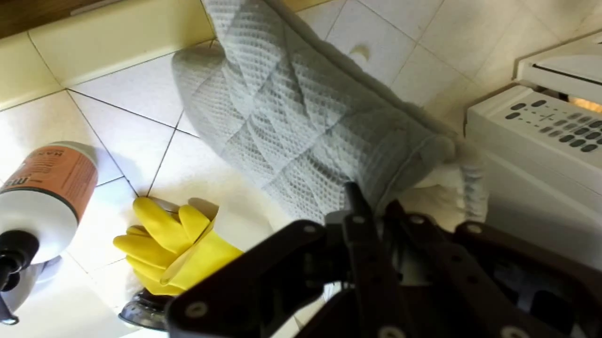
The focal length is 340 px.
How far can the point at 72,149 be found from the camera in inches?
13.90

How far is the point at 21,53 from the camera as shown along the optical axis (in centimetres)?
31.2

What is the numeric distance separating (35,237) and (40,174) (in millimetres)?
61

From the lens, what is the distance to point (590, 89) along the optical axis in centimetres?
37.5

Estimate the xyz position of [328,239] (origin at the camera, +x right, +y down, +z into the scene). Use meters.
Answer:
(0.009, 0.025, 0.124)

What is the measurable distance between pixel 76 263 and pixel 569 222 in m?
0.58

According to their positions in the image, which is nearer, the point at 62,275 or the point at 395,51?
the point at 395,51

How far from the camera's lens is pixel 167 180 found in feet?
1.37

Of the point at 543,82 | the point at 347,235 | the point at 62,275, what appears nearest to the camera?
the point at 347,235

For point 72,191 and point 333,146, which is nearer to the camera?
point 333,146

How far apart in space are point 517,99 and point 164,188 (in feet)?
1.49

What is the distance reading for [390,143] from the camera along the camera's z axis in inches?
5.73

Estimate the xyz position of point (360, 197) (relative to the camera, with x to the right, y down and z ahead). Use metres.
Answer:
(0.025, 0.012, 0.150)

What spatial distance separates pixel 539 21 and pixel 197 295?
1.739 ft

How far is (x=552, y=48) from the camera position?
462 millimetres

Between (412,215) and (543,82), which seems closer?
(412,215)

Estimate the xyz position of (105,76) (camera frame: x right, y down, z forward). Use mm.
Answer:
(-198, -94, 346)

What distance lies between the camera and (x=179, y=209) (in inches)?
16.29

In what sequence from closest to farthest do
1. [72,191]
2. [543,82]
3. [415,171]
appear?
[415,171]
[72,191]
[543,82]

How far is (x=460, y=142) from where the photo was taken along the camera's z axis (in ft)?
0.50

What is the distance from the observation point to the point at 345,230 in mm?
119

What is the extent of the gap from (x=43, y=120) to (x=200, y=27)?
0.605ft

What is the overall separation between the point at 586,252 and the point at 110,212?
1.740 feet
